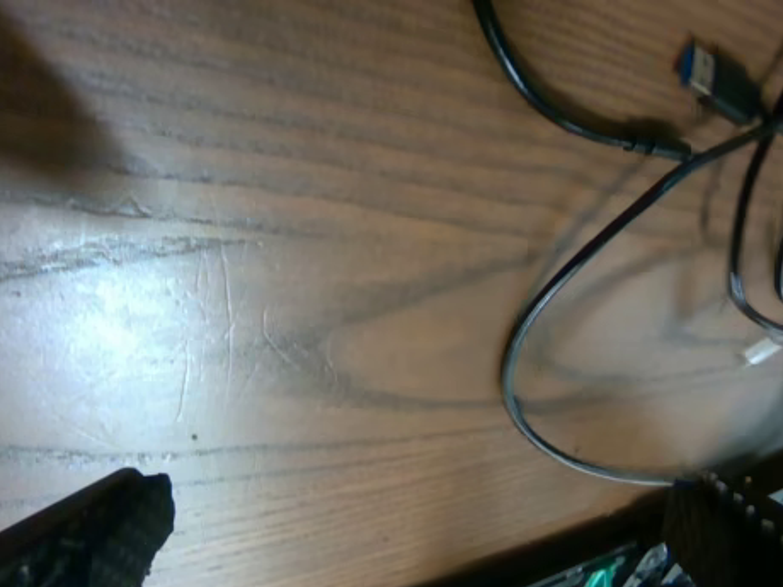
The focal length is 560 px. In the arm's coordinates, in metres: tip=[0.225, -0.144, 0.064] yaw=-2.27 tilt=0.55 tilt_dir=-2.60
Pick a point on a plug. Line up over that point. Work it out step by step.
Plug: pixel (715, 77)
Spot straight below the gripper: (276, 285)
Error right in the image: about 0.159 m
Error up in the image: about 0.038 m
Image right, in the arm's axes = (cos(yaw), sin(yaw)) = (cos(-2.27), sin(-2.27)) = (-0.644, -0.765)
Image up, in the arm's axes = (-sin(yaw), cos(yaw)) = (0.765, -0.644)
Move = error right * image right + error up * image up = 0.159 * (-0.644, -0.765) + 0.038 * (0.765, -0.644) = (-0.073, -0.146) m
New position = tip + move = (0.225, -0.144) + (-0.073, -0.146) = (0.152, -0.290) m
Length of the move = sqrt((-0.073)^2 + (-0.146)^2) = 0.163 m
Lined up already (within 0.02 m)? 0.163 >= 0.02, so no
